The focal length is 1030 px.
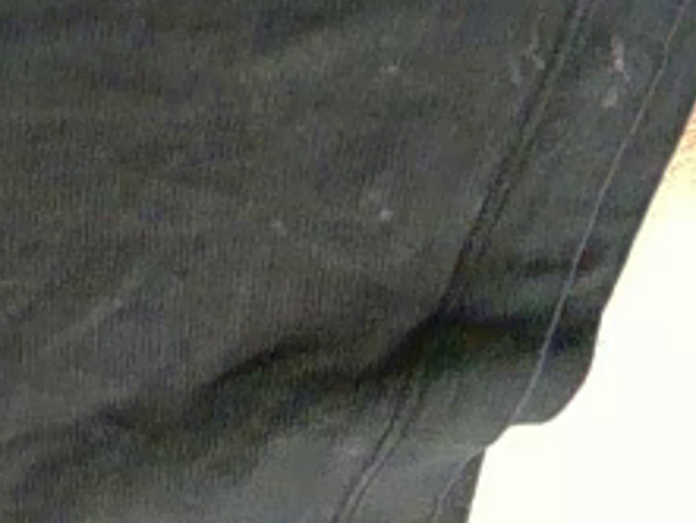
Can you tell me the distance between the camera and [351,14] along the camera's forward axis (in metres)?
0.230

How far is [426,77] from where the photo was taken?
0.771 feet

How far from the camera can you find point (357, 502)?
0.246 metres

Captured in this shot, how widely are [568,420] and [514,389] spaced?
0.64 inches

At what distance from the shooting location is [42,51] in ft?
0.718

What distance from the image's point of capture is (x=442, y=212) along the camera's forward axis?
24.0 cm

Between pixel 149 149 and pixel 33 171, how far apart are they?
0.027 meters

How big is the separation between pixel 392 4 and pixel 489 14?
2.2 cm

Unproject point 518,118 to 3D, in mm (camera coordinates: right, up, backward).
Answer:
(37, 32, -240)

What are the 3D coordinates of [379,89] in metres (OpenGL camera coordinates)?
(0.006, 0.038, -0.234)

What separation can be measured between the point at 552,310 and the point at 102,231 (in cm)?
10.5

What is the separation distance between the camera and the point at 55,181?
22.3 centimetres

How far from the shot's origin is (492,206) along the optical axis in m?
0.242

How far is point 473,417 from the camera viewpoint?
0.248m

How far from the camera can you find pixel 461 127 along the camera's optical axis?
0.238 meters

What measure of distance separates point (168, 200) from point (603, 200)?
0.324 feet

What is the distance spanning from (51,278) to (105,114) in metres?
0.039

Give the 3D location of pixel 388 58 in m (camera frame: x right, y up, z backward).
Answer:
(0.008, 0.045, -0.233)

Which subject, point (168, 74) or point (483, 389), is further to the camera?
point (483, 389)

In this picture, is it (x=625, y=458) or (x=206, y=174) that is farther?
(x=625, y=458)
